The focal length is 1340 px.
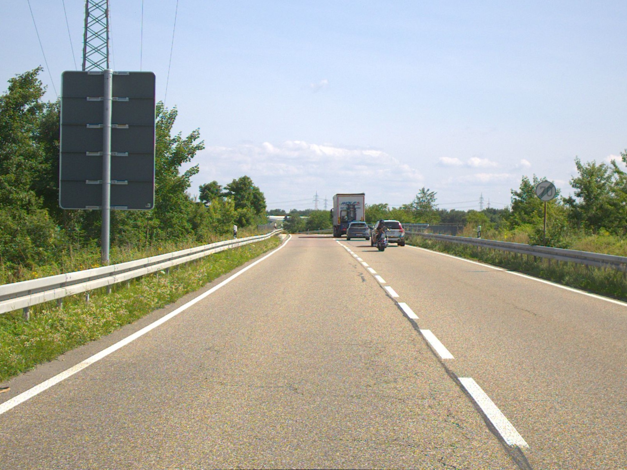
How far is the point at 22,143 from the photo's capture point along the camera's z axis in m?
41.0

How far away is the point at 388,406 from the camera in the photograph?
35.8 feet

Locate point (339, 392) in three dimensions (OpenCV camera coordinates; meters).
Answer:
(0.23, 1.37, 11.81)

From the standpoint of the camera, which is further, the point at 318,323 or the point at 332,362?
the point at 318,323

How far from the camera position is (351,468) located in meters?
8.23

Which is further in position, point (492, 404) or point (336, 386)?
point (336, 386)

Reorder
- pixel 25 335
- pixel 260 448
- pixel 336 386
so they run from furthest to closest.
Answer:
pixel 25 335 > pixel 336 386 > pixel 260 448

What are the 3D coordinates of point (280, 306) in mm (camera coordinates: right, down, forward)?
(-570, 1236, 23325)

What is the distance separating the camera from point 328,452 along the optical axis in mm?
8774

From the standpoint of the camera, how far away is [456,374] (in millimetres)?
13356

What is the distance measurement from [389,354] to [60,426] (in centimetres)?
621

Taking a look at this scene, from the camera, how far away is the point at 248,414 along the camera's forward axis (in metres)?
10.4

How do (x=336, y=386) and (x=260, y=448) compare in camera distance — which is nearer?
(x=260, y=448)

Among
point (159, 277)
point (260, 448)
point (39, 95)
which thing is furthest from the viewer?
point (39, 95)

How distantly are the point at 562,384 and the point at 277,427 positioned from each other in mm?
3736

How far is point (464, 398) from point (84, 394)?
3.27m

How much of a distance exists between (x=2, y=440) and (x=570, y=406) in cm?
465

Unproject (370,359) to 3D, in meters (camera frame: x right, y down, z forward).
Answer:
(0.62, 1.35, 14.67)

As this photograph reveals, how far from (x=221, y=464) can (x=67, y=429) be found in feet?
6.01

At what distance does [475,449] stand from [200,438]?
1871 millimetres

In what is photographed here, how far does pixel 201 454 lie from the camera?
8.56m

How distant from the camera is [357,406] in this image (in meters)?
10.8

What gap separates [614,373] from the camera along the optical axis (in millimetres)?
13418
